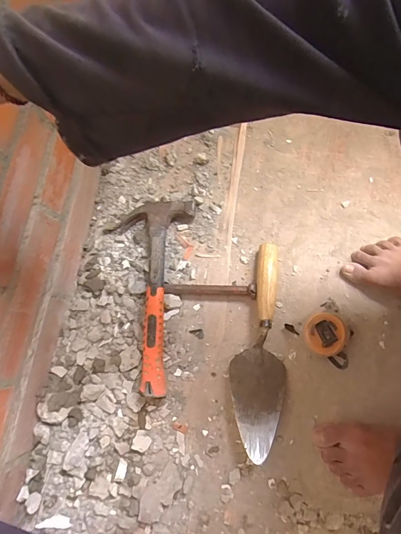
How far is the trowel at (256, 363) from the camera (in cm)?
52.4
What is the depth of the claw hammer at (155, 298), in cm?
54.9
